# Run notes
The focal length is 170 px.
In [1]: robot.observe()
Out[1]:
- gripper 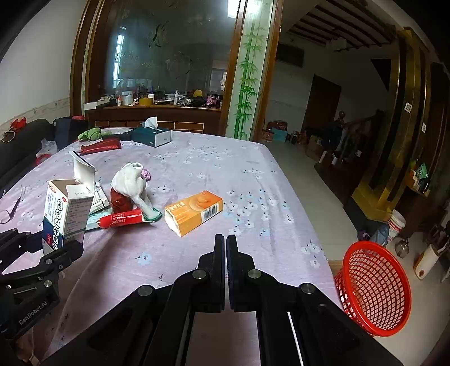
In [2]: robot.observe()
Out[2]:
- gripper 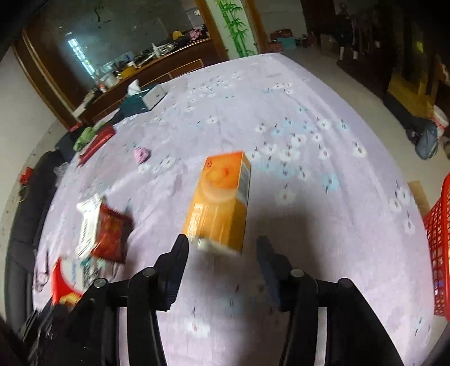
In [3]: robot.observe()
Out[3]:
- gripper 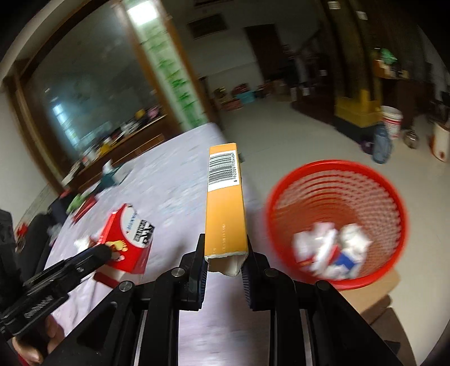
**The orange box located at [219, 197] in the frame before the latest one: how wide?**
0.054 m

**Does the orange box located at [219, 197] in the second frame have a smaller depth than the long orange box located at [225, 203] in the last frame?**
No

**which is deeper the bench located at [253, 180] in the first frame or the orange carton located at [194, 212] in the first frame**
The bench

